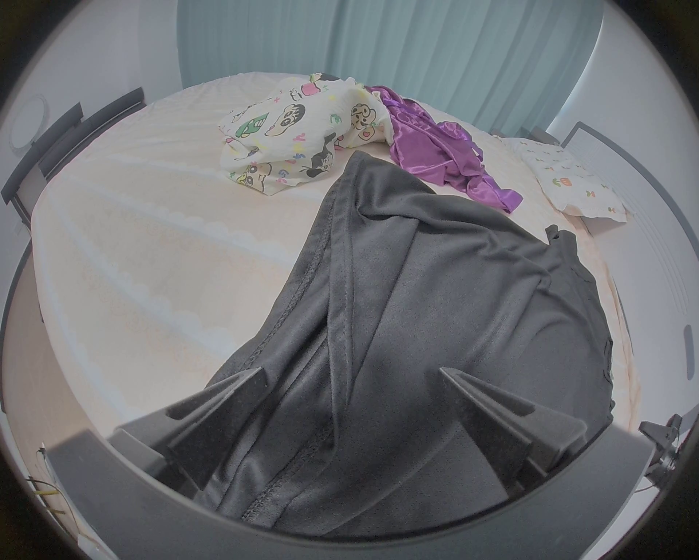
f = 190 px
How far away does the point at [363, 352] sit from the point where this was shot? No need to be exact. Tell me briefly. It's 0.11 m away.
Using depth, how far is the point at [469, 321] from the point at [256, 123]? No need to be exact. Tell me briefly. Estimated: 0.31 m.
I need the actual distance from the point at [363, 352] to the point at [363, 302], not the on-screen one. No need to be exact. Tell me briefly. 0.03 m or so.
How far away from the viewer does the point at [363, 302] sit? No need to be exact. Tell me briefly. Somewhere near 0.13 m.
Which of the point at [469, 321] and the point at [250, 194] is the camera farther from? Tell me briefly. It would be the point at [250, 194].
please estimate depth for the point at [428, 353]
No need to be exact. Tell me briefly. The depth is 0.12 m.
